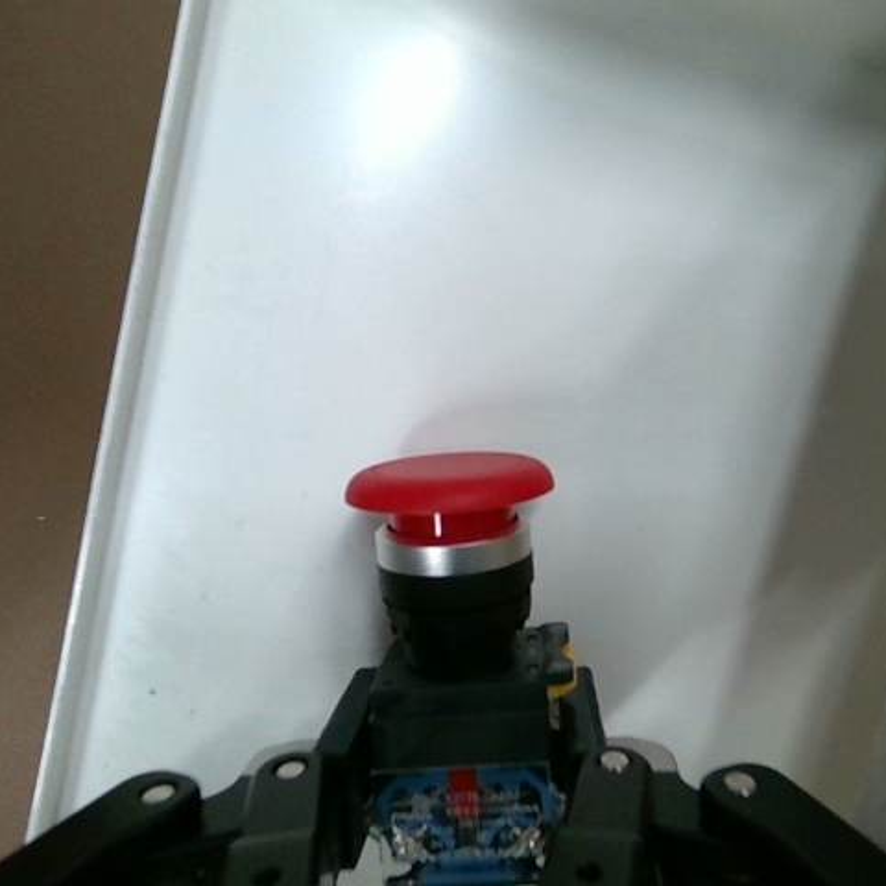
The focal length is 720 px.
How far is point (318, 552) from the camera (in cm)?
15.7
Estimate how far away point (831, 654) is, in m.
0.17
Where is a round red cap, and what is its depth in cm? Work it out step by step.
Location: (447, 497)
Edges: (351, 504), (547, 492)
Size in pixels = sqrt((547 - 351)^2 + (504 - 492)^2) = 196 px
Physical size: about 3.7 cm
Distance = focal length * physical size / size in pixels = 720 * 3.7 / 196 = 13.6 cm
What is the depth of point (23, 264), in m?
0.28
